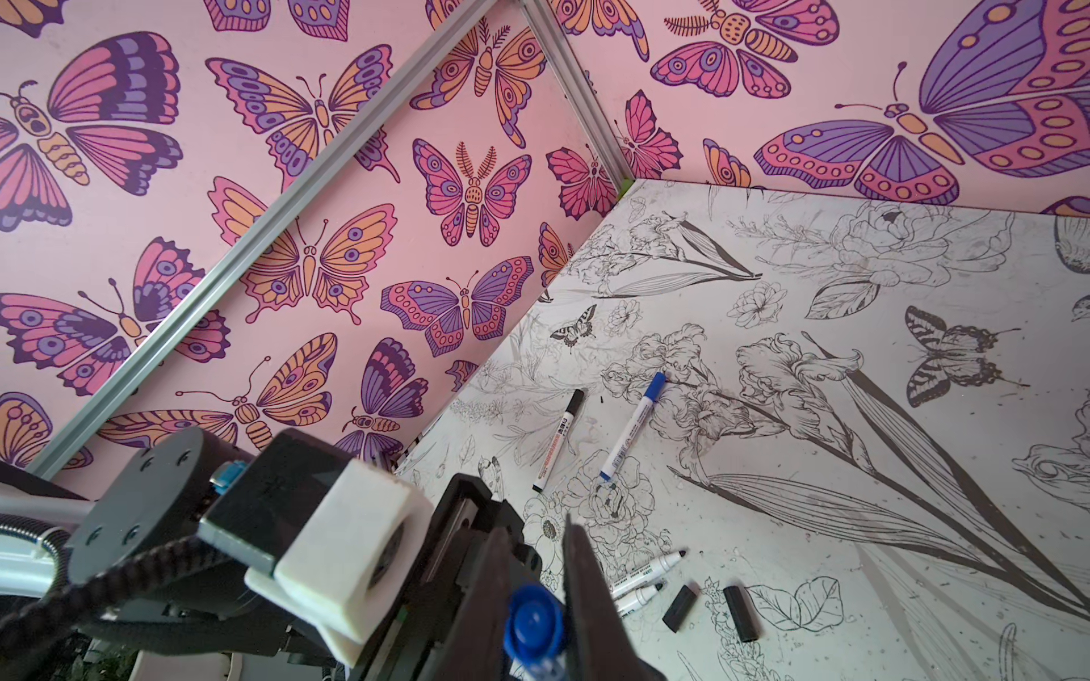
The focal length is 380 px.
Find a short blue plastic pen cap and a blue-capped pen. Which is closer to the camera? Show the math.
Short blue plastic pen cap: pixel (535, 616), depth ≈ 8.0 cm
Blue-capped pen: pixel (645, 405), depth ≈ 45.8 cm
Compare the depths: 8.0 < 45.8
Closer: short blue plastic pen cap
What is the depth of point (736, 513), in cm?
35.4
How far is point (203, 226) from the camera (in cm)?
53.0
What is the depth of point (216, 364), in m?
0.587
